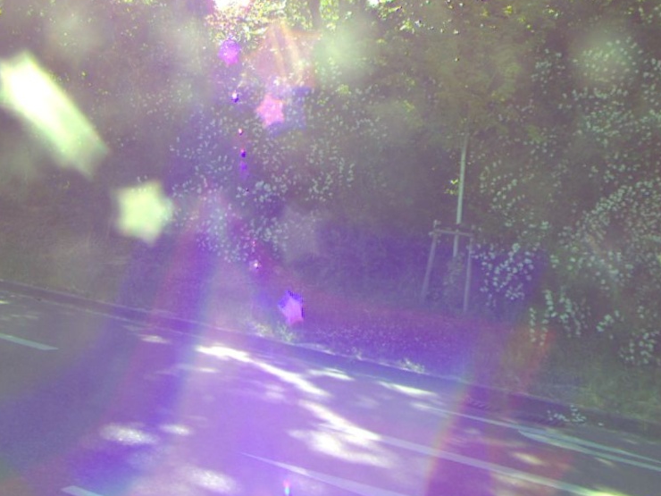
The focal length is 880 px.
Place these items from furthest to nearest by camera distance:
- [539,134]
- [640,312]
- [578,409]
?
[539,134]
[640,312]
[578,409]

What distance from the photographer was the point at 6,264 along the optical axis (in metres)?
15.2

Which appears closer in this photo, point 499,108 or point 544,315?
point 544,315

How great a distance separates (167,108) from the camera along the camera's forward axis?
58.1ft

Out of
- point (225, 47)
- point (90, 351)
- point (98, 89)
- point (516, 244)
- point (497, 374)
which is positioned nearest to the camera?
point (90, 351)

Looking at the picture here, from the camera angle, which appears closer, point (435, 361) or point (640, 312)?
point (435, 361)

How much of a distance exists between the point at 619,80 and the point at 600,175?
202cm

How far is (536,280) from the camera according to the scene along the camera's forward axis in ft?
42.0

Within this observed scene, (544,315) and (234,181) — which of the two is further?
(234,181)

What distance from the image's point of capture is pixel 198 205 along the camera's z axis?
51.0 feet

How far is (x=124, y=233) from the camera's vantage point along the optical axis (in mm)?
17031

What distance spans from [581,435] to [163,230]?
10.6 metres

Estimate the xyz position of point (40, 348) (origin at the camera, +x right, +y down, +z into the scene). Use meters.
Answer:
(-2.87, 0.96, 8.52)

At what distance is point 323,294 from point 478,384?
4829 mm

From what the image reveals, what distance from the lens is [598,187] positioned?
1430 centimetres

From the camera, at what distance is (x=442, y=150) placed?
15441 millimetres

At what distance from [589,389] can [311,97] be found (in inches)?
393

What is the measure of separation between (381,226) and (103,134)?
733 cm

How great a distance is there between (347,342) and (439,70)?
4.55 meters

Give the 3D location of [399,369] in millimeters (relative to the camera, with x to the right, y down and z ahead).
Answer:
(766, 1329, 10223)

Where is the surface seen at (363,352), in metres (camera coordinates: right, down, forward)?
(0.36, 1.19, 10.60)

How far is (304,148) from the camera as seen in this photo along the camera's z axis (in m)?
16.6

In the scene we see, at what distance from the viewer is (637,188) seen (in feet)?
46.7
